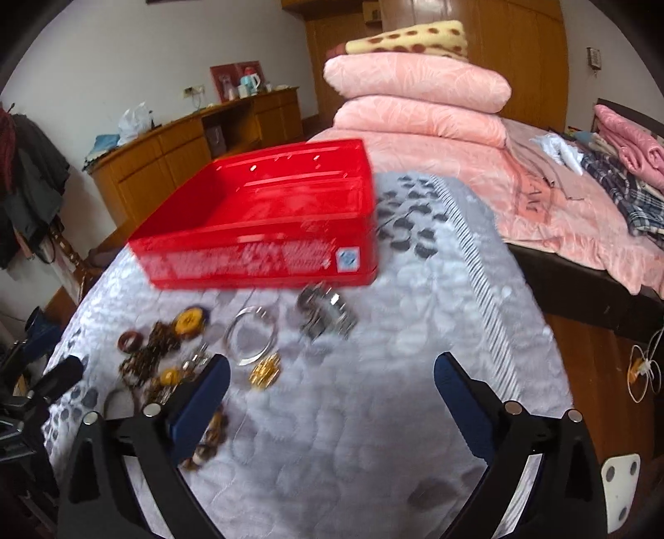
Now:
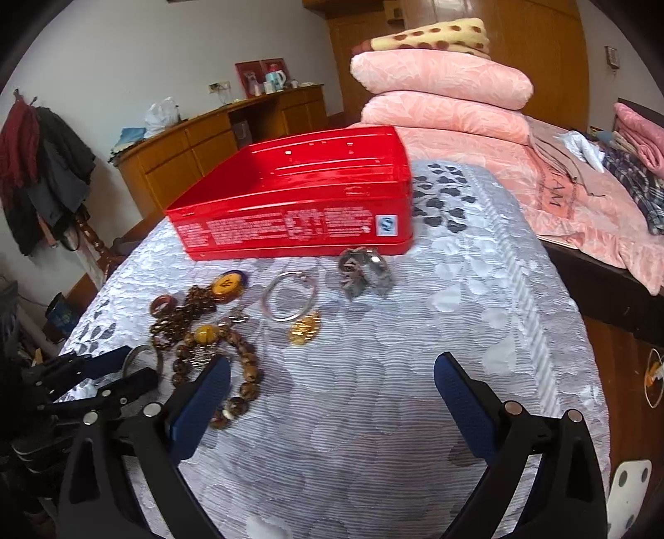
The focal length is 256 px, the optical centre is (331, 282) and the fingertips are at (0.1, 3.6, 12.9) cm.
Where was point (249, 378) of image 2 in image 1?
[213, 425]
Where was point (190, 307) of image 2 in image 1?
[155, 345]
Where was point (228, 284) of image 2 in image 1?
[191, 321]
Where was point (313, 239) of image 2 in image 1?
[273, 272]
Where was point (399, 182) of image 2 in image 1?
[360, 214]
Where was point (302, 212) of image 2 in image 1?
[260, 247]
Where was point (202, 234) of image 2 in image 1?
[164, 265]
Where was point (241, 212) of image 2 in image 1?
[200, 246]
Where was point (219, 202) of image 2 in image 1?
[178, 235]
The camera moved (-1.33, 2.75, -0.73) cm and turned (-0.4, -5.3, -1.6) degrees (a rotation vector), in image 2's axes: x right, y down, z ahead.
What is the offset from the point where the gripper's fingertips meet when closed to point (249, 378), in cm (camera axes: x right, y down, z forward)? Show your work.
Match in image 1: (213, 425)
Lens distortion: too large to triangulate
Depth by eye ≈ 14.8 cm
Right of the camera ≈ -5.2 cm
Down from the camera ≈ 6.1 cm
Offset = (right, down, depth) - fingertips = (-5.2, 6.1, 14.8) - (0.1, 3.6, 12.9) = (-5.3, 2.5, 1.9) cm
Between the fingers? no
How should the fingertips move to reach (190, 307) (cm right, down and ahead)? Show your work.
Match in image 1: (155, 345)
Lens distortion: too large to triangulate
Depth by eye ≈ 20.0 cm
Right of the camera ≈ -12.5 cm
Down from the camera ≈ 2.2 cm
Offset = (right, down, depth) - fingertips = (-12.5, 2.2, 20.0) - (0.1, 3.6, 12.9) = (-12.6, -1.4, 7.1) cm
Between the fingers? no
